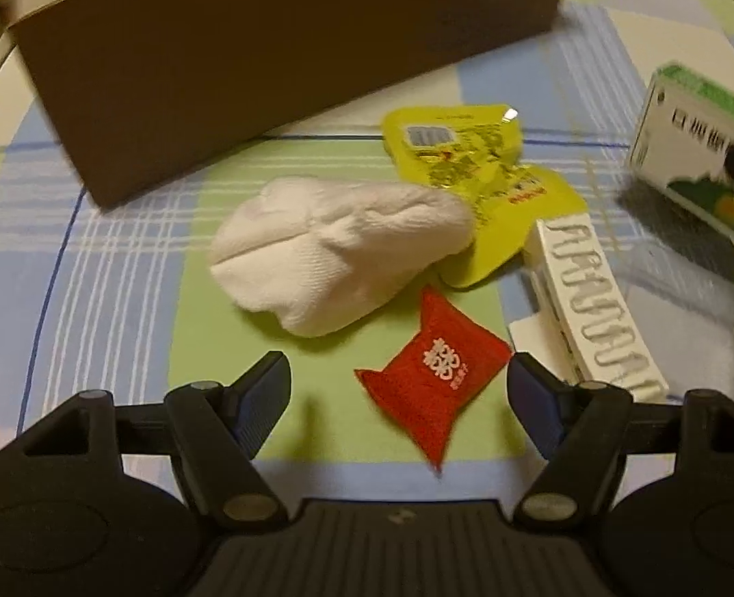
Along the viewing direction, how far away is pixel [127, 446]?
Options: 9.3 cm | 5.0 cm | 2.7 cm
9.3 cm

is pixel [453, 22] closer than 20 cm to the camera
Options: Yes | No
No

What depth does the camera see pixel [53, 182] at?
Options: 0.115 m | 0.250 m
0.250 m

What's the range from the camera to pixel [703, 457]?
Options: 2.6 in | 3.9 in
2.6 in

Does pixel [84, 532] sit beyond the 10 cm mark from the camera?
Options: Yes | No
No

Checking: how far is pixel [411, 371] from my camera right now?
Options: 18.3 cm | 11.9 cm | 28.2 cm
18.3 cm

